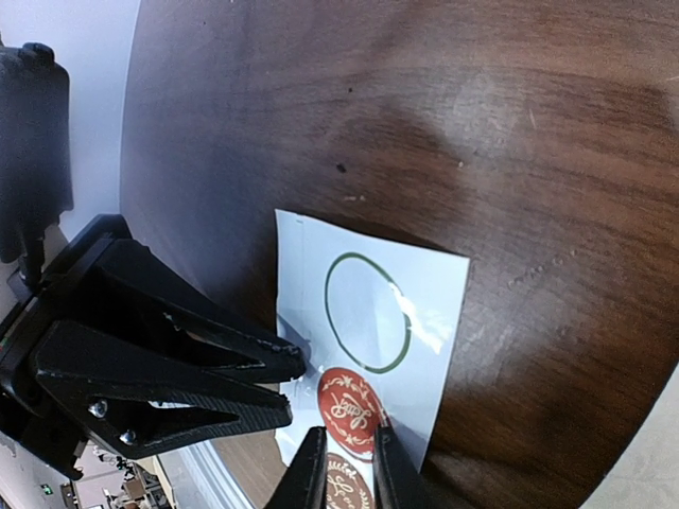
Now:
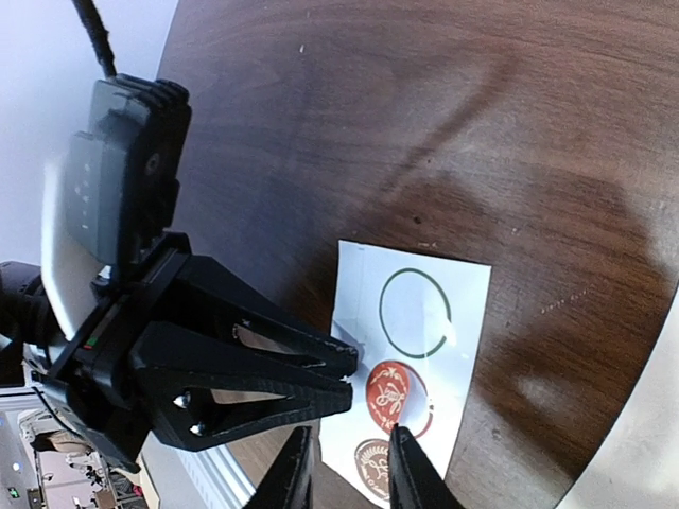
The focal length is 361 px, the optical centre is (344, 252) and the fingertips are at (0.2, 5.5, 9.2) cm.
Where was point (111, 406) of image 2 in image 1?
[28, 413]
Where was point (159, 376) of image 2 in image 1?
[61, 384]
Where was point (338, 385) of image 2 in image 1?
[266, 398]
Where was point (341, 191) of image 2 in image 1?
[266, 146]
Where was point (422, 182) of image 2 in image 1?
[344, 119]
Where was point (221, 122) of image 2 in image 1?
[172, 93]
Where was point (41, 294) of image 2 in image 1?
out of view
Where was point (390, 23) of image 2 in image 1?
out of view
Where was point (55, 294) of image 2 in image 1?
out of view
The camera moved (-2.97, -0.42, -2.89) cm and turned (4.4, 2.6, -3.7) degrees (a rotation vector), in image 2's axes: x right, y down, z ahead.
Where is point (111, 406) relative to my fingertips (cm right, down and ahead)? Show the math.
In image 1: (28, 413)
Lens distortion: too large to triangulate
Depth ≈ 10.2 cm
Right of the camera ≈ -8.3 cm
Down from the camera ≈ 5.5 cm
From the fingertips = (right, down, depth) − fingertips = (-8.3, 5.5, 10.2) − (0.2, 5.5, 9.2) = (-8.5, 0.0, 1.0) cm
Would closing now pinch that exact spot? no
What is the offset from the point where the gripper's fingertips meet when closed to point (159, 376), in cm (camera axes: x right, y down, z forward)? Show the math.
In image 1: (61, 384)
Lens distortion: too large to triangulate
Depth ≈ 10.2 cm
Right of the camera ≈ -6.0 cm
Down from the camera ≈ 4.1 cm
From the fingertips = (right, down, depth) − fingertips = (-6.0, 4.1, 10.2) − (0.2, 5.5, 9.2) = (-6.2, -1.4, 1.0) cm
Would closing now pinch that exact spot? no
